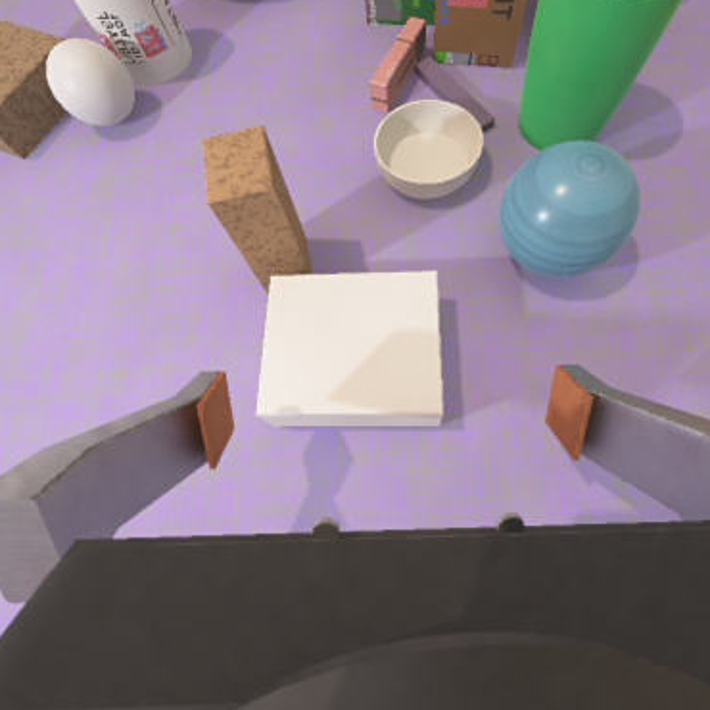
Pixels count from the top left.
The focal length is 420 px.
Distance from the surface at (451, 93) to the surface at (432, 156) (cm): 4.6
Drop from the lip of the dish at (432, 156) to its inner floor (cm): 1.6
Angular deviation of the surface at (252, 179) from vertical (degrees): 89
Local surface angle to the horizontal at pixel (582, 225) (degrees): 49
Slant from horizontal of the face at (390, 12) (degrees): 90
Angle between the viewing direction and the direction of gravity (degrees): 21
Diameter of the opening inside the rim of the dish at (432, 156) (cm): 5.4
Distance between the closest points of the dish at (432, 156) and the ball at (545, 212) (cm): 2.5
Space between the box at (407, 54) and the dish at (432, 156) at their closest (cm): 1.9
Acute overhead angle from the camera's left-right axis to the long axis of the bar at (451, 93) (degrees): 58
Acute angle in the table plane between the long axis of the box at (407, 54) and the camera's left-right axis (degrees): 64
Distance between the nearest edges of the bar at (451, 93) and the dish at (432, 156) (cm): 1.1
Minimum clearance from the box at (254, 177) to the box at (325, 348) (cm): 0.4
